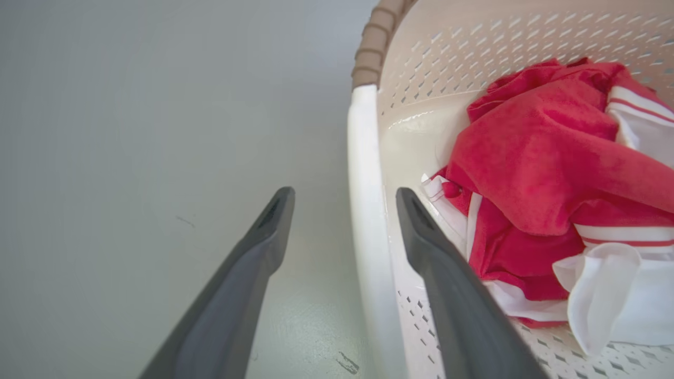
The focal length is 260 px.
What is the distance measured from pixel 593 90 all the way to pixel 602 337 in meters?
0.146

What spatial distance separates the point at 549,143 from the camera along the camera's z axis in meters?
0.149

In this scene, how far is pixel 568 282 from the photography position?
6.18 inches

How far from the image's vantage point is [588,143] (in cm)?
14.0

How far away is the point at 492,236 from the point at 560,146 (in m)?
0.075

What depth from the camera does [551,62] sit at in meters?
0.175

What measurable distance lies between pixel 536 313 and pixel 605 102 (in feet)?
0.473

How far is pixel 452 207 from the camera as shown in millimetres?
198

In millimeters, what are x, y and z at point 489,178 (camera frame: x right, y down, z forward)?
(101, -1, 168)

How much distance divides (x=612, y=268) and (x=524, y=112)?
0.319ft

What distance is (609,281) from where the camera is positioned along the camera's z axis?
13.0 centimetres

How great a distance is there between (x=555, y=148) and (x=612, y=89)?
0.056 metres

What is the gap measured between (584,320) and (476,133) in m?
0.126

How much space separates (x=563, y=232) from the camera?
15.7cm

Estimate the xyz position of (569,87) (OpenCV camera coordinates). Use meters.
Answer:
(0.145, -0.058, 0.154)

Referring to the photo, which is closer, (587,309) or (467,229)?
(587,309)

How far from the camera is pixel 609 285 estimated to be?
0.425 ft

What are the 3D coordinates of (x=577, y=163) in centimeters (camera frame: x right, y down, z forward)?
(14.2, -1.0, 14.6)

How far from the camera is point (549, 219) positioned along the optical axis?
6.02 inches
